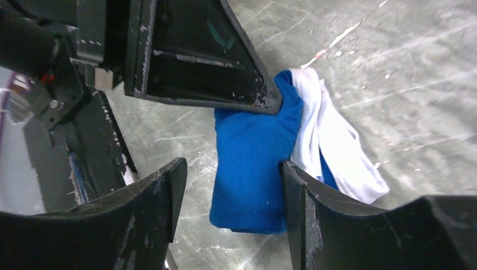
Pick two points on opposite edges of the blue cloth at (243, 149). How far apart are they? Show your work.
Actual size ≈ 4.3 cm
Endpoints: (217, 148), (290, 153)
Apparent size = sqrt((290 - 217)^2 + (153 - 148)^2) = 73 px
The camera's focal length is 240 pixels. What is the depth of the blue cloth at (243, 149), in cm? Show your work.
Distance = focal length * actual size / apparent size = 240 * 4.3 / 73 = 14.1 cm
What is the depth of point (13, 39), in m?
0.254
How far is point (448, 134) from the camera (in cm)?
13.9
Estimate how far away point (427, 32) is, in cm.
15.3
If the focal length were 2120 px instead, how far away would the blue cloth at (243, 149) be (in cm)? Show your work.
Distance = focal length * actual size / apparent size = 2120 * 4.3 / 73 = 124.9 cm
